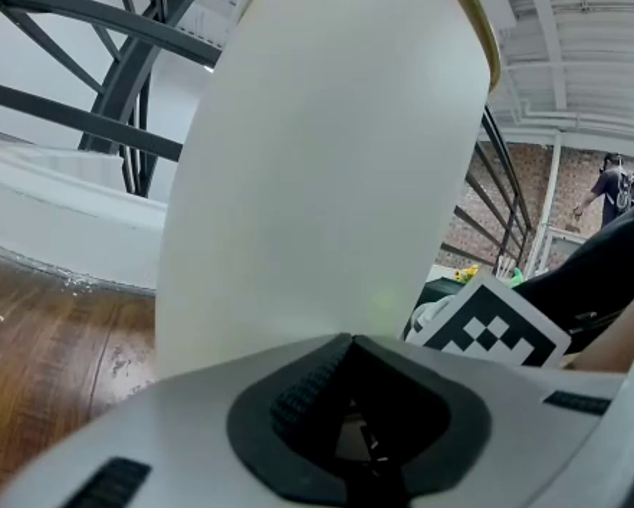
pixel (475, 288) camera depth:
105 millimeters
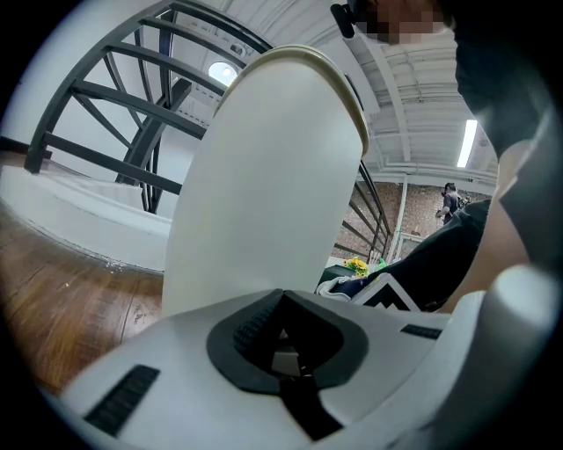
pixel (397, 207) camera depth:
3491 millimeters
